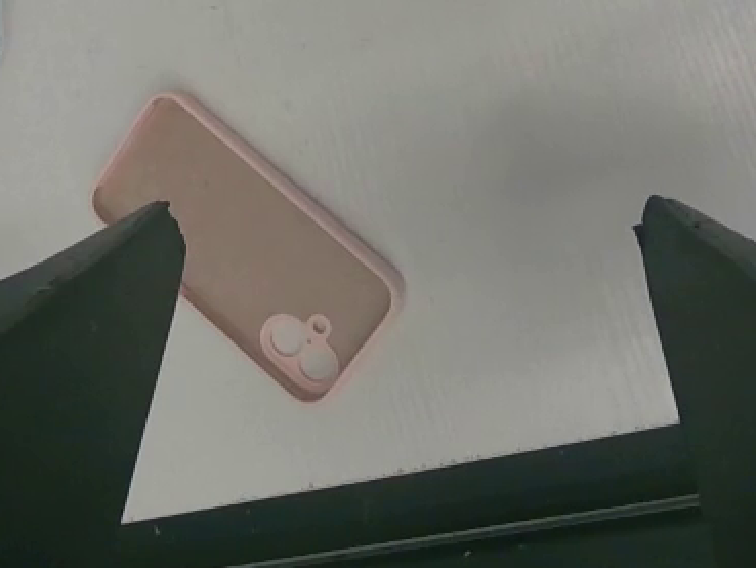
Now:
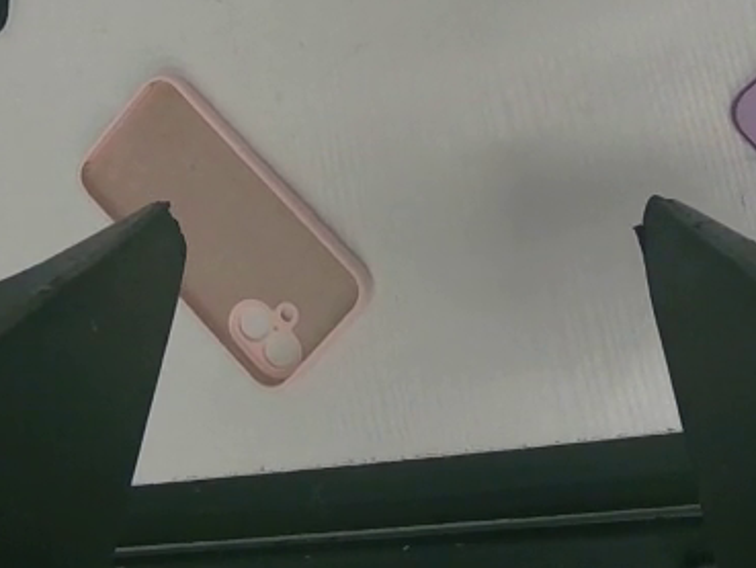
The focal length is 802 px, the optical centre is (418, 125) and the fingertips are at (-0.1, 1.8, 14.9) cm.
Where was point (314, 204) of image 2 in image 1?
[335, 209]
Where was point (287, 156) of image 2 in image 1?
[302, 163]
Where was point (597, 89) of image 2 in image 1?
[618, 59]
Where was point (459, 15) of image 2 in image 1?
out of view
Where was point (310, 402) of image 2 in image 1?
[352, 414]
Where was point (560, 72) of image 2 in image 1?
[576, 45]
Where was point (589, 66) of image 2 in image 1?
[607, 36]
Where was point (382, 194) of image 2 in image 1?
[403, 192]
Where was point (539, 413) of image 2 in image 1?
[590, 403]
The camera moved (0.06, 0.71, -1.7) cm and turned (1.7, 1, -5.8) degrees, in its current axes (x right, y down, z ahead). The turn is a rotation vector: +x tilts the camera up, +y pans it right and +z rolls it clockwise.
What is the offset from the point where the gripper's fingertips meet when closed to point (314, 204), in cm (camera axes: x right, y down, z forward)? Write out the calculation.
Same point in image 1: (335, 209)
Lens distortion: small
With the camera's turn undone = (335, 209) rotated by (-1.7, -1, 5.8) degrees = (311, 224)
Parallax in y = 224 − 204 = 20 px
Pixels from centre = 224 − 125 = 99 px
Depth = (focal length × move down − pixels from centre × move ahead) / parallax = (802 × 0.71 − 99 × (-1.7)) / 20 = (569.42 − (-168.3)) / 20 = 737.72 / 20 = 36.9 cm
Right of the camera = (x − centre x) × depth / focal length = (314 − 418) × 36.9 / 802 = -4.8 cm
Down from the camera = (y − centre y) × depth / focal length = (204 − 125) × 36.9 / 802 = 3.6 cm
From the fingertips = (right, down, depth) − fingertips = (-4.8, 3.6, 36.9) − (-0.1, 1.8, 14.9) = (-4.7, 1.8, 22.0) cm
Between the fingers? no
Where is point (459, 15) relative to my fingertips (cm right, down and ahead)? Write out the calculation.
Same point in image 1: out of view, so can't triangulate
Depth ≈ 35.4 cm
Right of the camera = (x − centre x) × depth / focal length = (459 − 418) × 35.4 / 802 = 1.8 cm
Down from the camera = (y − centre y) × depth / focal length = (15 − 125) × 35.4 / 802 = -4.9 cm
From the fingertips = (right, down, depth) − fingertips = (1.8, -4.9, 35.4) − (-0.1, 1.8, 14.9) = (1.9, -6.7, 20.5) cm
Between the fingers? no
